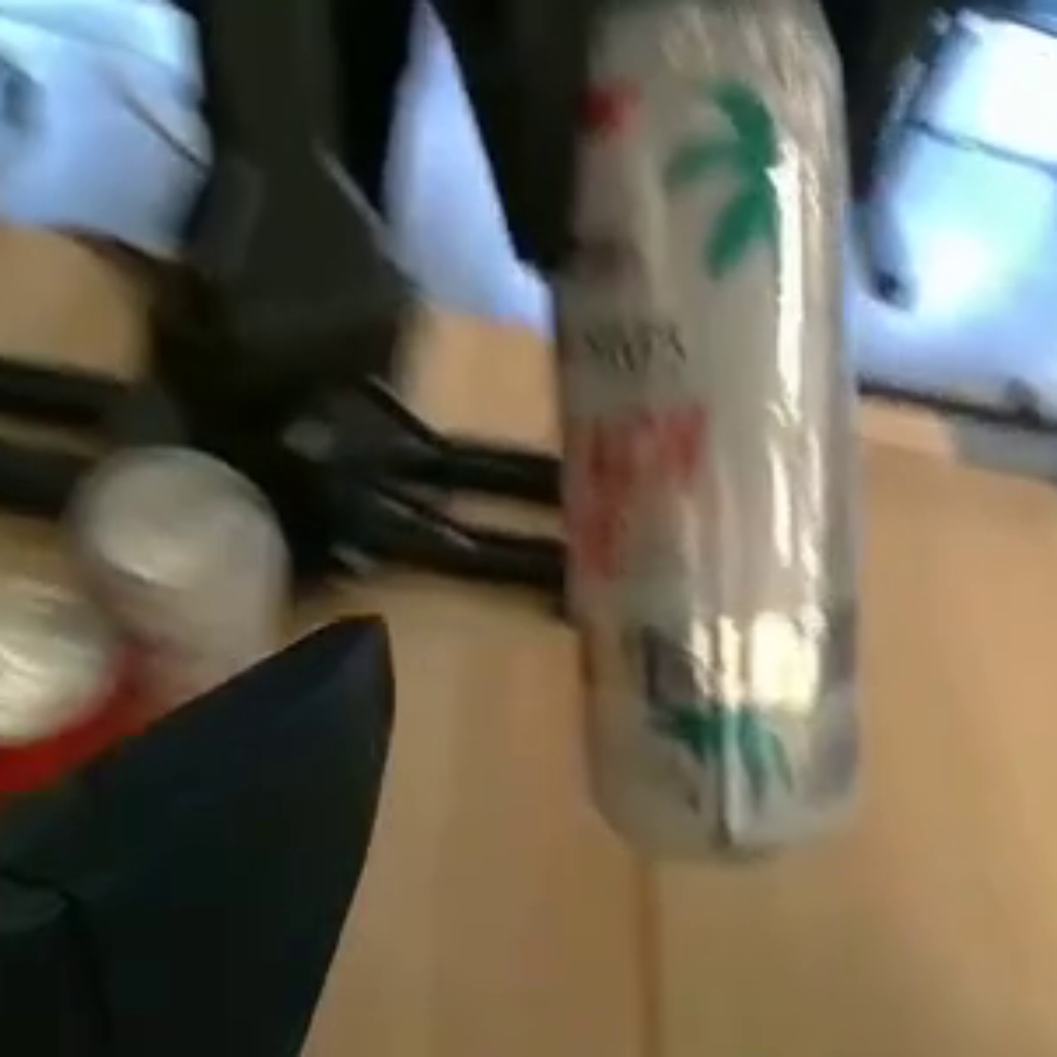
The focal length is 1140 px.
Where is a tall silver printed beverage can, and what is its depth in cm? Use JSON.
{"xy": [694, 288], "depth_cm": 19.0}
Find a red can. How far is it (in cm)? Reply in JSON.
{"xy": [12, 666], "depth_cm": 31.9}
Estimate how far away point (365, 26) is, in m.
0.794
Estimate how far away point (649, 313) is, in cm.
19.1
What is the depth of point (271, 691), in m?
0.086
